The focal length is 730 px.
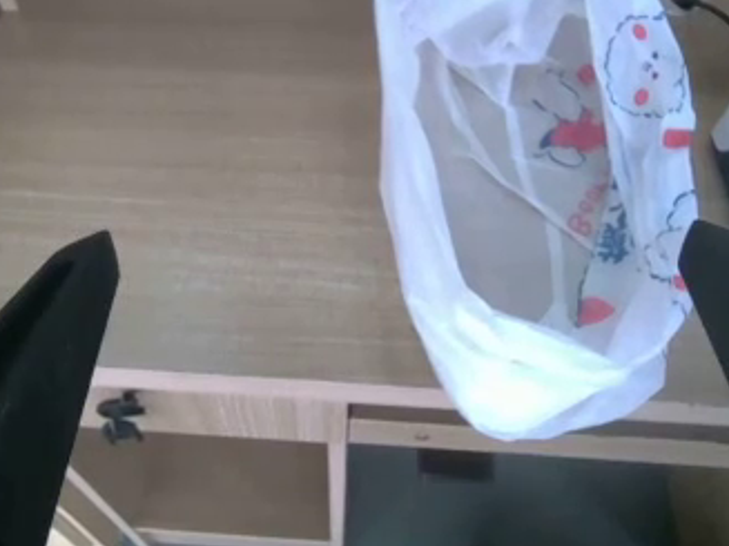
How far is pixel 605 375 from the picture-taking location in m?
0.352

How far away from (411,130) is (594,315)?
15.8cm

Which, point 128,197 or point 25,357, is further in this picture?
point 128,197

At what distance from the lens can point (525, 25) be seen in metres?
0.544

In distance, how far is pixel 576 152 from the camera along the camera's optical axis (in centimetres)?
52.3

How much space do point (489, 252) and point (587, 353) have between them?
0.144m

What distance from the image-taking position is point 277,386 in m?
0.425

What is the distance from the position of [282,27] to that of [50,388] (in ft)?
1.758

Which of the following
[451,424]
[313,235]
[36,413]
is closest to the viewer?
[36,413]

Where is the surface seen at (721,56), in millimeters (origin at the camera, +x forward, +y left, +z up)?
(594, -280, 171)

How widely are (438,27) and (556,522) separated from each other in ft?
2.547

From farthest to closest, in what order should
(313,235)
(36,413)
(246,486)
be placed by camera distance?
(246,486) > (313,235) > (36,413)

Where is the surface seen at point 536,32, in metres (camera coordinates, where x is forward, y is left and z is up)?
(0.548, -0.125, 0.177)

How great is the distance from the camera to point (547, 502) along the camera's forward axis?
1063mm

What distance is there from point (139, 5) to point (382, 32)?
264 millimetres

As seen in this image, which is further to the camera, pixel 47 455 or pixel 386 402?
pixel 386 402

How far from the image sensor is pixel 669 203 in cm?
42.8

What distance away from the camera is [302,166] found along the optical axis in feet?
1.671

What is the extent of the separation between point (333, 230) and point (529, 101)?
0.606ft

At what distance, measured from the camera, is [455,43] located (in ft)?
1.760

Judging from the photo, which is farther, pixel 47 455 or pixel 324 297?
pixel 324 297

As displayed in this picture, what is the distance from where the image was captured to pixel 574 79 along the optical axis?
0.559 m

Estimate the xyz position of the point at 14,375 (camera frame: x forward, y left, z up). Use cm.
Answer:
(9.0, 4.4, -1.3)
